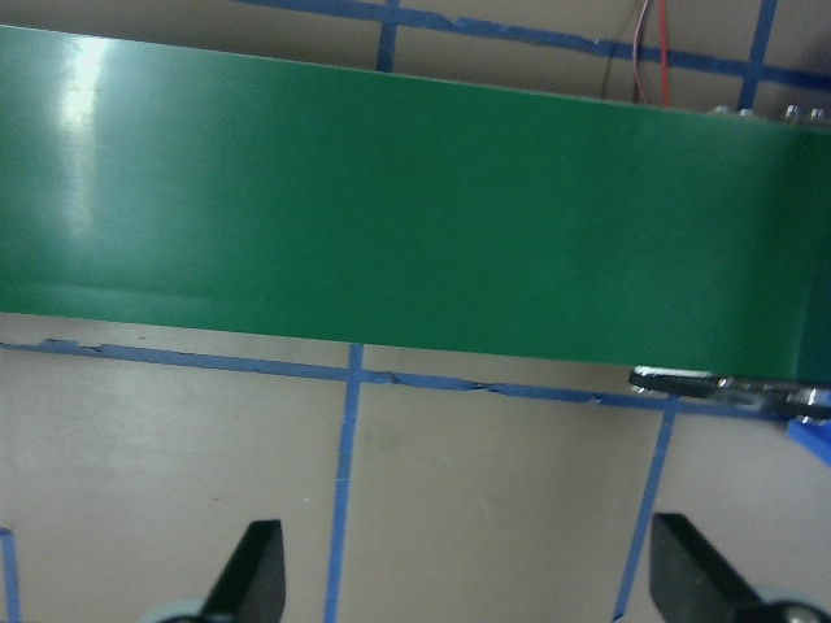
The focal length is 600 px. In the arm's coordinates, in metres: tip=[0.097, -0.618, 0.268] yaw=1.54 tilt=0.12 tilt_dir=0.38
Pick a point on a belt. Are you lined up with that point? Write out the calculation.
Belt: pixel (416, 207)
Going straight down, the gripper lands at: (423, 343)
Error right in the image ~ -0.003 m
Error up in the image ~ 0.079 m
Image right, in the arm's axes = (cos(yaw), sin(yaw)) = (cos(1.54), sin(1.54)) = (0.031, 1.000)
Image up, in the arm's axes = (-sin(yaw), cos(yaw)) = (-1.000, 0.031)
Move = error right * image right + error up * image up = -0.003 * (0.031, 1.000) + 0.079 * (-1.000, 0.031) = (-0.079, -0.001) m
New position = tip + move = (0.097, -0.618) + (-0.079, -0.001) = (0.018, -0.619) m
Distance to move = sqrt((-0.079)**2 + (-0.001)**2) = 0.079 m
Lined up (within 0.02 m)? 0.079 >= 0.02, so no
